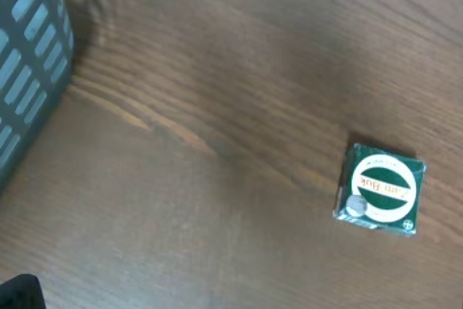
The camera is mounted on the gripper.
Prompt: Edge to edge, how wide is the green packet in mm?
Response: 65 mm

